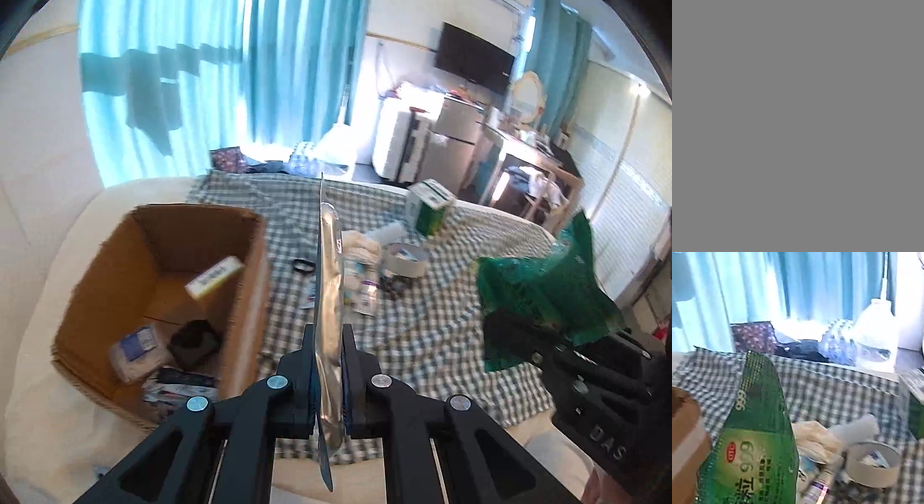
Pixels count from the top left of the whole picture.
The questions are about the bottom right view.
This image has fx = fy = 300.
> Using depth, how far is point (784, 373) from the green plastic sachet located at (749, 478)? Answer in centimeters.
~52.0 cm.
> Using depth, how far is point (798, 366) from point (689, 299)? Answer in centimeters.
~92.5 cm.
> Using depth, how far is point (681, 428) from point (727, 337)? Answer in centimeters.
~133.5 cm.
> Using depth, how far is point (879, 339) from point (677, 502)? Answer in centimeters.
~153.7 cm.
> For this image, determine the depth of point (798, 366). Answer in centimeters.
~59.2 cm.
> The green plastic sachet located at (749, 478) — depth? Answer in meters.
~0.079 m.
